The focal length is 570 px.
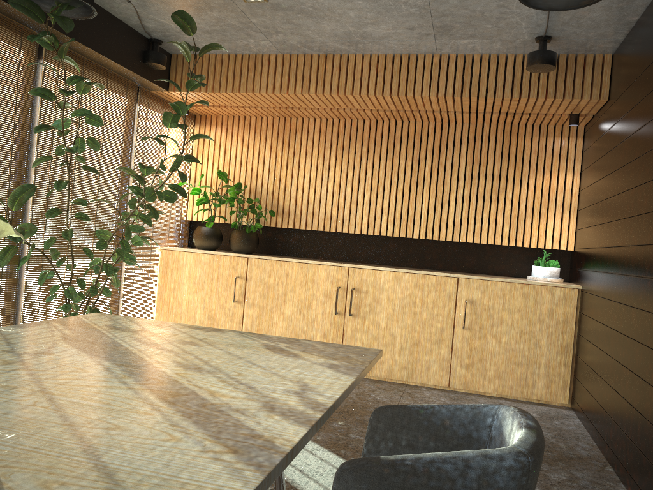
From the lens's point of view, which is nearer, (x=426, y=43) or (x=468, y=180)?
(x=426, y=43)

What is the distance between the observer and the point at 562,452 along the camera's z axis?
176 inches

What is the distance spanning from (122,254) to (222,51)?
254cm

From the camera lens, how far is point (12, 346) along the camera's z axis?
243 centimetres

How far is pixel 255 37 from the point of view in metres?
5.70

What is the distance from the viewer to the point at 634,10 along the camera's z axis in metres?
4.41

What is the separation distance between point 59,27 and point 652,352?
5.11 meters

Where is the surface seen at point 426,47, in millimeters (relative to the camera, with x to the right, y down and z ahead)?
(985, -1949, 5584)

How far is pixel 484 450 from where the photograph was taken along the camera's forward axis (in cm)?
169

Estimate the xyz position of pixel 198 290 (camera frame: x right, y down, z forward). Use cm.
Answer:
(-157, 56, 691)

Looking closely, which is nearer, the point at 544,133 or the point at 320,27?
the point at 320,27

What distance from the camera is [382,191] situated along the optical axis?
23.0 ft

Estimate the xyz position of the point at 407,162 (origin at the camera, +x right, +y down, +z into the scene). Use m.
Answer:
(1.00, -1.01, 6.92)

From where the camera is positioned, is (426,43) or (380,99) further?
(380,99)

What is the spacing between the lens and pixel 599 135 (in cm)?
565

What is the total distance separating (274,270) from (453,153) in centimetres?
262

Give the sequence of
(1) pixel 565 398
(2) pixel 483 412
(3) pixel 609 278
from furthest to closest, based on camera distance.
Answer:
1. (1) pixel 565 398
2. (3) pixel 609 278
3. (2) pixel 483 412

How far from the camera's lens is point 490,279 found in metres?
6.06

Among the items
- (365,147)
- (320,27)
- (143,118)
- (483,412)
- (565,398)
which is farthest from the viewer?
(365,147)

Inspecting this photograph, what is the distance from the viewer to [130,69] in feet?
18.9

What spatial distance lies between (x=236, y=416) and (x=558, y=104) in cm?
506

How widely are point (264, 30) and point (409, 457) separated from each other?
475 cm

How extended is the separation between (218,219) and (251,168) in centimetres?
82
